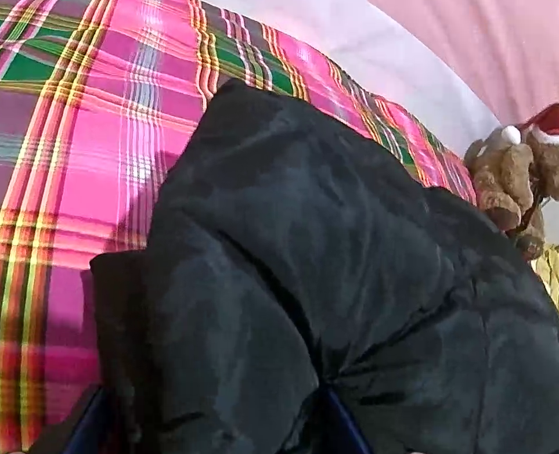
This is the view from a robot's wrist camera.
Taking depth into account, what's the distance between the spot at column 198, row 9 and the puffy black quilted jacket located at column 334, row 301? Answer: Approx. 52cm
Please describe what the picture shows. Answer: A black, puffy fabric item resembling a jacket lies on a brightly coloured pink plaid cloth, with brown plush toys partly visible at the right edge.
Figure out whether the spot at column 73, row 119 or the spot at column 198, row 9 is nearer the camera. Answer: The spot at column 73, row 119
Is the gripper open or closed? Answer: The state of the gripper cannot be clearly determined, as its jaws are not distinctly visible.
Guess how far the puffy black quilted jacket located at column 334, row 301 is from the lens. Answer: Approx. 12cm
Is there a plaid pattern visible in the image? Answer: Yes, there is.
